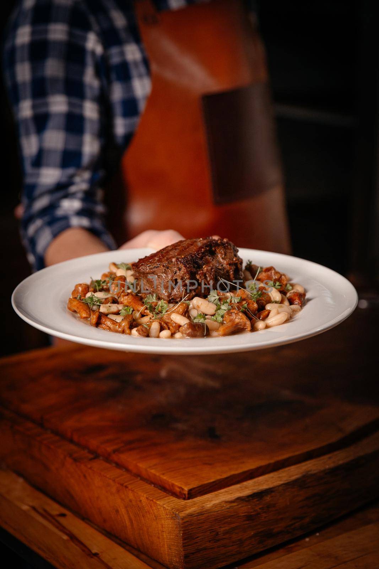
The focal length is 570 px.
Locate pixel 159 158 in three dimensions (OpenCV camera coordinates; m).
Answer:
(-0.05, -0.20, 0.91)

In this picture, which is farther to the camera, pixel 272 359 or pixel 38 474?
pixel 272 359

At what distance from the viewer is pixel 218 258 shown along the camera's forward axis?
24.7 inches

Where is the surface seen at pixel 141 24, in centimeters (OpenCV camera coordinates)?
(-8, -43, 95)

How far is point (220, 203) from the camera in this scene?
0.82 meters

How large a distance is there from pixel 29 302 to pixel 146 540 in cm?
28

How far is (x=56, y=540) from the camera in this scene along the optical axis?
2.05 feet

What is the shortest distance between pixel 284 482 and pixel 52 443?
28 cm

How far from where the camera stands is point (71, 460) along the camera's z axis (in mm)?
659

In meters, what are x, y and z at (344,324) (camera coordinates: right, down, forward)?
(0.28, 0.07, 1.02)

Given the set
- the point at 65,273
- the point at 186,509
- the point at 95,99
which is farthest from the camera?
the point at 95,99

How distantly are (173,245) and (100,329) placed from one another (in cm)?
15

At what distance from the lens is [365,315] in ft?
3.51

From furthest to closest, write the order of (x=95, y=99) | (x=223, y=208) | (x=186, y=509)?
(x=95, y=99) → (x=223, y=208) → (x=186, y=509)

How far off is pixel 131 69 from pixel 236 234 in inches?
18.2

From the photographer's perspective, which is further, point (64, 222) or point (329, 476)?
point (64, 222)

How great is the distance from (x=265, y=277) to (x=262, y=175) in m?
0.30

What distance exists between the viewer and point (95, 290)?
625 millimetres

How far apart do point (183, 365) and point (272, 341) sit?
41 centimetres

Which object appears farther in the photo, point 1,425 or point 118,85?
point 118,85

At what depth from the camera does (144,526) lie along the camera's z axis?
592 mm

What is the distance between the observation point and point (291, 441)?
25.7 inches

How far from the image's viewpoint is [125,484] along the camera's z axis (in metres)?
0.60
